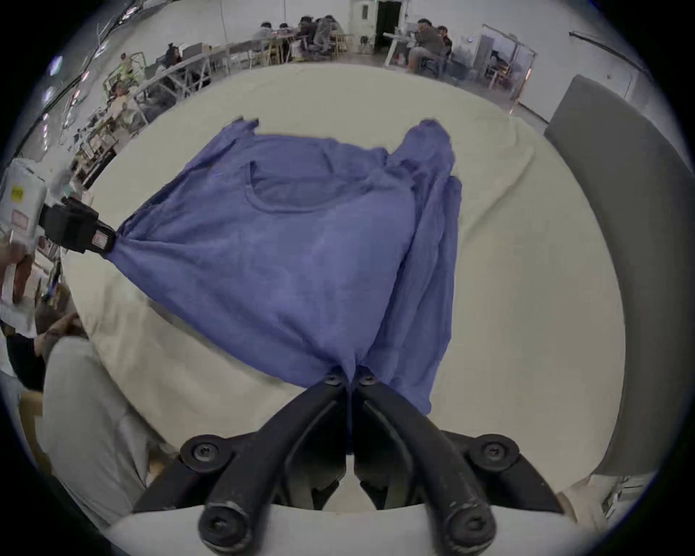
Q1. In terms of distance to the camera, which is greater: point (234, 184) or point (342, 133)?
A1. point (342, 133)

Q2. Could you estimate how much farther point (342, 98) is from the camera than point (523, 260) in cm? Number only.
A2. 18.2

Q3. Does point (266, 180) appear deeper in the image than point (375, 110)?
A3. nope

Q4. Is the camera more than 10 centimeters away from point (260, 182)?
A4. yep

Q5. How far would I have to move to get from point (523, 260) to point (260, 182) in a straight line in cm? Number only.
A5. 35.8

